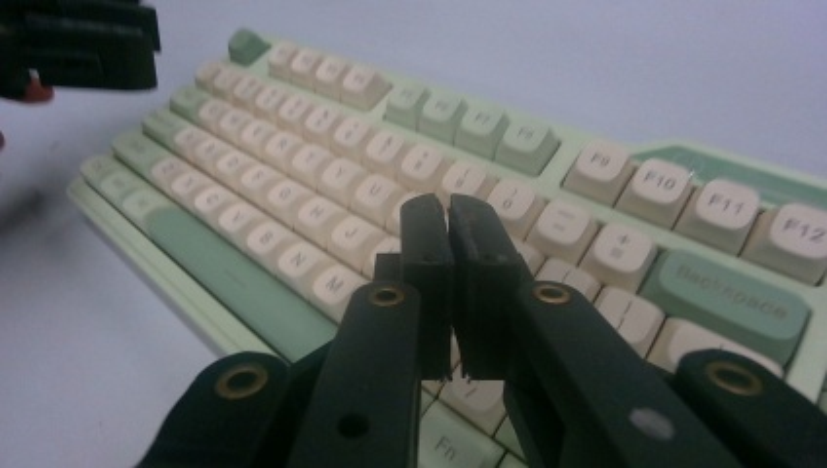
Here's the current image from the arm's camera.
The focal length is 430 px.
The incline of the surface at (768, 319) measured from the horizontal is 7°.
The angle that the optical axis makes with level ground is 53°.
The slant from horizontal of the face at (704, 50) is 0°.
